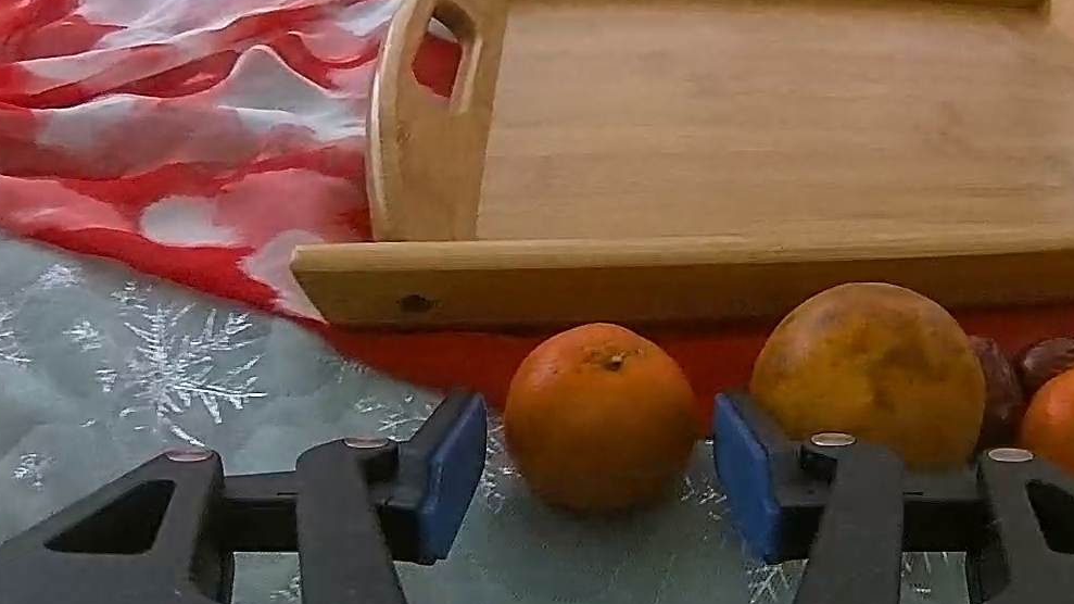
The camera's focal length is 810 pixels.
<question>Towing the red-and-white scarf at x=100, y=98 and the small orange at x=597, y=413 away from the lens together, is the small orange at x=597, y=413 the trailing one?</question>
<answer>yes</answer>
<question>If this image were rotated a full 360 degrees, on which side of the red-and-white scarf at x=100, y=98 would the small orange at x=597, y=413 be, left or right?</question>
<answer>right</answer>
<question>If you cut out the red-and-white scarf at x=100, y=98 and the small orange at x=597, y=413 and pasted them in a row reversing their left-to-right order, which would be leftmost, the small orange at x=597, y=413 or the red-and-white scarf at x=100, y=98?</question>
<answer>the small orange</answer>
